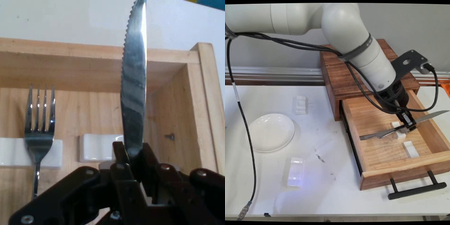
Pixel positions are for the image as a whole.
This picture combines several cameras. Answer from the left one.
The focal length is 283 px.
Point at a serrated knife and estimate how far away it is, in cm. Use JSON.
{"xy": [135, 89], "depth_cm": 16.2}
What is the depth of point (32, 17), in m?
0.413
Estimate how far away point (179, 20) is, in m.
0.453
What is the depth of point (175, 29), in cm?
44.6
